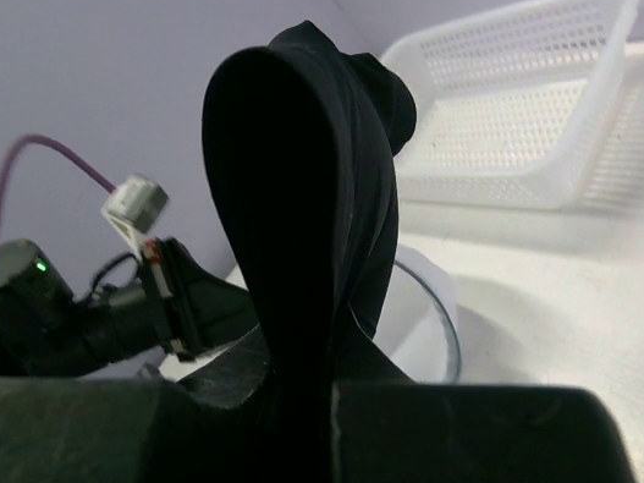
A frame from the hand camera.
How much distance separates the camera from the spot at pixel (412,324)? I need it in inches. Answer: 21 inches
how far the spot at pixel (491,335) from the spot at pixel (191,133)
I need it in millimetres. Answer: 567 millimetres
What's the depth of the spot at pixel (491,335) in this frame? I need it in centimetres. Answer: 45 centimetres
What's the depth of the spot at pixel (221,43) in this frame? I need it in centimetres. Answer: 78 centimetres
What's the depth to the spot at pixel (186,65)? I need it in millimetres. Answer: 758 millimetres
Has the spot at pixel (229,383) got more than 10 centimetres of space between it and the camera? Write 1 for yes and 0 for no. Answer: 0
